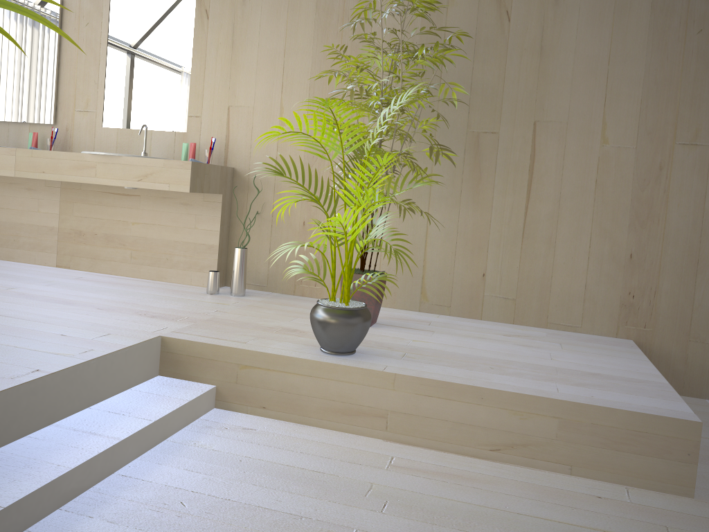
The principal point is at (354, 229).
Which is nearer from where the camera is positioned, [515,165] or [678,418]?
[678,418]

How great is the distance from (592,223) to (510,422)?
1.58m

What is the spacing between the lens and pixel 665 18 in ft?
10.7

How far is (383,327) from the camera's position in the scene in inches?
124

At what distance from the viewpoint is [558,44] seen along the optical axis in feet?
11.2

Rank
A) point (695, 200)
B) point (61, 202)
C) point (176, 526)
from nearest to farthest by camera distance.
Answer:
point (176, 526), point (695, 200), point (61, 202)

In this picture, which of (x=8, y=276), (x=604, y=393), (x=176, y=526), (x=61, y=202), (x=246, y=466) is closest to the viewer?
(x=176, y=526)

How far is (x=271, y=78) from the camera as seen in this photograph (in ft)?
12.7

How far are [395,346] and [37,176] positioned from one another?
8.10 feet

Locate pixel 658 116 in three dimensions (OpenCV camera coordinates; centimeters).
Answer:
(164, -61, 330)

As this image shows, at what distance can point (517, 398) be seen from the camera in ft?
7.27

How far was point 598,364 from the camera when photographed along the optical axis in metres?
2.75

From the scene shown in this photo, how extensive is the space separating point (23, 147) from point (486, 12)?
3.31m

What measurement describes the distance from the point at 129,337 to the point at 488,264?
79.0 inches

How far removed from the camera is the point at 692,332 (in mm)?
3287

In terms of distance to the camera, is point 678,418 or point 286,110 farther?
point 286,110

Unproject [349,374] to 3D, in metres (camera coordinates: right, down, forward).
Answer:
(-0.02, 0.56, 2.38)

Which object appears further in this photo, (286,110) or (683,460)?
(286,110)

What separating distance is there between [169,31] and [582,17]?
2.57 meters

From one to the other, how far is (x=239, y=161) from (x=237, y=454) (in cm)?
222

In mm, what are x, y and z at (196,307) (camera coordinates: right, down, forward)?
(-835, 415, 3233)

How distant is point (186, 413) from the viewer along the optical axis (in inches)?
91.1

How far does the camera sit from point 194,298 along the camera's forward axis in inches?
137
